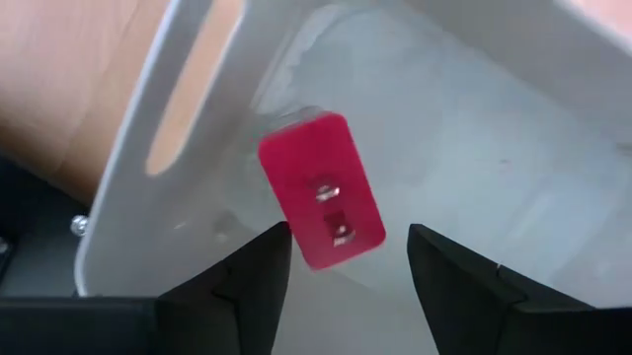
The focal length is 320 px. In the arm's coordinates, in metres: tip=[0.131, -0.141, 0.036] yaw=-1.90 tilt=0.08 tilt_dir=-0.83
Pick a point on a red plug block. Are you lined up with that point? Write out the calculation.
Red plug block: at (321, 189)
Where the gripper would land: (348, 236)
Error right in the image ≈ -0.009 m
Error up in the image ≈ 0.018 m
Image right, in the arm's axes = (cos(yaw), sin(yaw)) = (cos(-1.90), sin(-1.90)) = (-0.323, -0.946)
Image up, in the arm's axes = (-sin(yaw), cos(yaw)) = (0.946, -0.323)
Move = error right × image right + error up × image up = -0.009 × (-0.323, -0.946) + 0.018 × (0.946, -0.323) = (0.020, 0.003) m
Goal = tip + move = (0.131, -0.141) + (0.020, 0.003) = (0.151, -0.138) m
Length of the move = √(0.020² + 0.003²) = 0.02022 m
Lined up (within 0.02 m)? 0.02022 ≥ 0.02, so no
